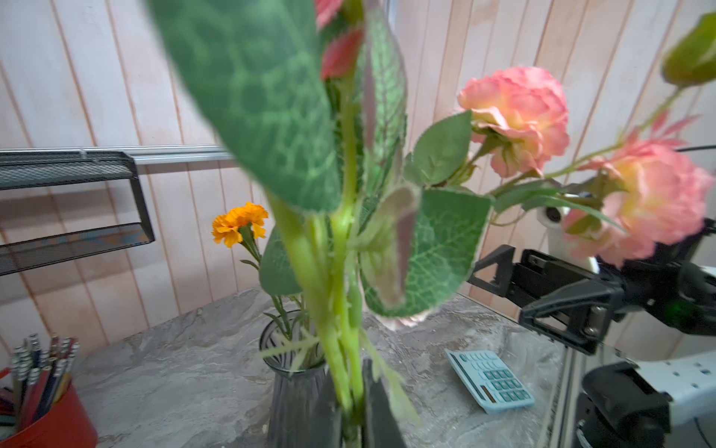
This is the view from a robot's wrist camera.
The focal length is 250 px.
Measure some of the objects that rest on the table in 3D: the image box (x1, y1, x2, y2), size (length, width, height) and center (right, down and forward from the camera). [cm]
light blue calculator: [445, 350, 534, 414], [11.3, 10.8, 3.1], [25.3, 28.8, 49.4] cm

